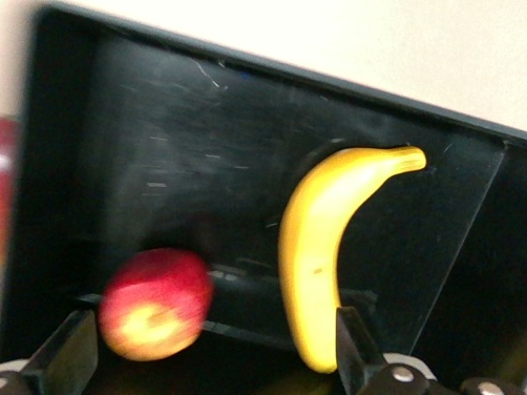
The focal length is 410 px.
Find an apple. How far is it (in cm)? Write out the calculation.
Pixel: (157, 305)
Opposite edges: (155, 249), (155, 359)
Size in pixels = 359 − 249 = 110 px
Physical size ≈ 7.3 cm
Depth = focal length × physical size / size in pixels = 410 × 7.3 / 110 = 27.2 cm
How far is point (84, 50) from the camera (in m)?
0.26
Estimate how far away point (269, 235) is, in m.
0.31
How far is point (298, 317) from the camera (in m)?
0.30
